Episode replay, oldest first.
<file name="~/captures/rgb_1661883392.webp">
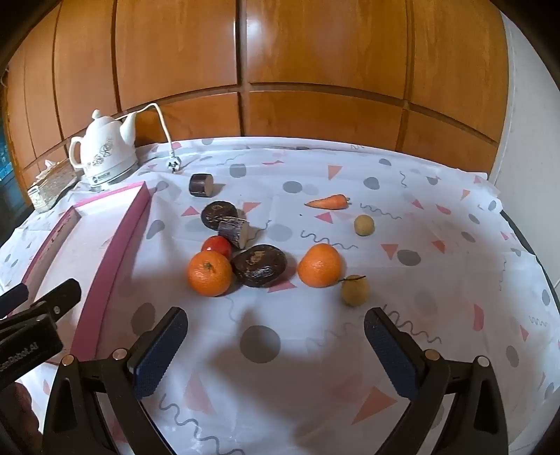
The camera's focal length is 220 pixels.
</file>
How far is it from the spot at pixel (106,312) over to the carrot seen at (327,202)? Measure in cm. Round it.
~30 centimetres
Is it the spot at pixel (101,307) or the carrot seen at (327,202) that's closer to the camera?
Pretty sure it's the spot at pixel (101,307).
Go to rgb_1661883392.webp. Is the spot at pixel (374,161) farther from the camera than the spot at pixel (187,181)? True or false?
True
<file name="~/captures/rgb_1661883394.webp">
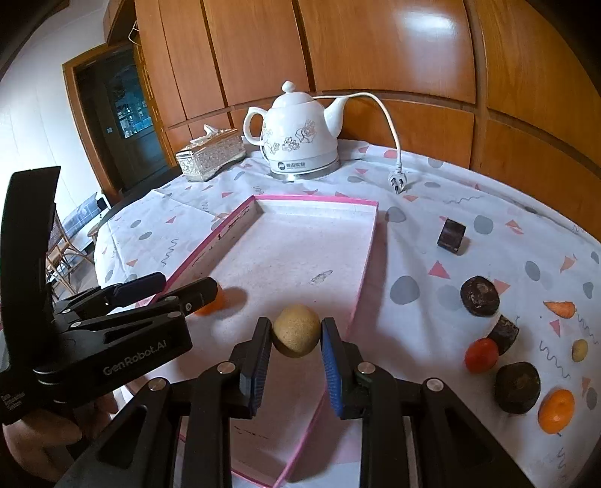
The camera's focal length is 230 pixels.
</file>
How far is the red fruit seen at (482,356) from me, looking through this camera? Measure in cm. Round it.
It's about 12 centimetres away.
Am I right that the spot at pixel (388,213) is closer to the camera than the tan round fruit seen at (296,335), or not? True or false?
False
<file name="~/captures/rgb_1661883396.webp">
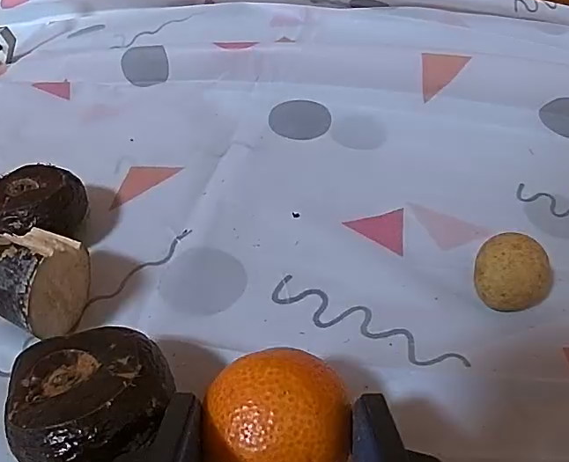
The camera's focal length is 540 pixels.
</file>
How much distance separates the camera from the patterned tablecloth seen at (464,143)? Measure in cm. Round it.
Roughly 25 centimetres.
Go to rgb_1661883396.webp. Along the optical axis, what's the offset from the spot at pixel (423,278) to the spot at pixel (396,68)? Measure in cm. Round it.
That's about 9 centimetres.
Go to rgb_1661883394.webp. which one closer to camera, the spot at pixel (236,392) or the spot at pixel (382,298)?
The spot at pixel (236,392) is in front.
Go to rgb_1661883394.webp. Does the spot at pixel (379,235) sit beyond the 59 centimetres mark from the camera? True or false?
False
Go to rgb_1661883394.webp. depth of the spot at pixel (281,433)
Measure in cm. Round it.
It's about 13 centimetres away.
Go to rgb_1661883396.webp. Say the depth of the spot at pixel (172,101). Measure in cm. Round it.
Roughly 28 centimetres from the viewpoint.
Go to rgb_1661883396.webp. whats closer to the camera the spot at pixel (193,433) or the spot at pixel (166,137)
Closer: the spot at pixel (193,433)
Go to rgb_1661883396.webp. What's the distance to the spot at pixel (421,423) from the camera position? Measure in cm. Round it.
Approximately 14 centimetres.
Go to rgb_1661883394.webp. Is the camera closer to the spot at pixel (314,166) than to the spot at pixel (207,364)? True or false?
False
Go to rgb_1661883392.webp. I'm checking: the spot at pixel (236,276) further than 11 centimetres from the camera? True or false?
True
